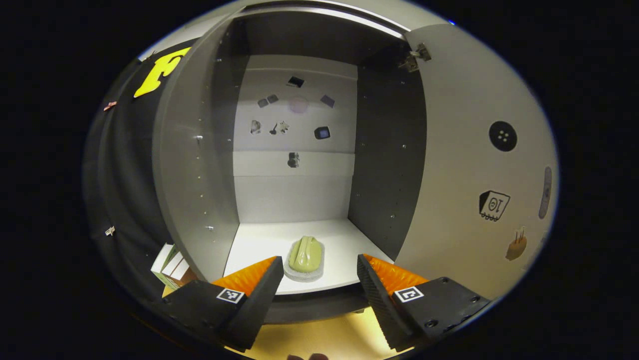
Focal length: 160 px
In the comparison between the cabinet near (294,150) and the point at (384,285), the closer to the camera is the point at (384,285).
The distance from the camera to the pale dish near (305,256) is 0.283 m.
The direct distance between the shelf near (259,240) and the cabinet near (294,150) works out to 0.294 m.
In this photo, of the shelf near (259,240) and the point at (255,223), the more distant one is the point at (255,223).
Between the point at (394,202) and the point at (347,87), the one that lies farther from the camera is the point at (347,87).
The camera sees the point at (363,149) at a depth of 0.438 m.
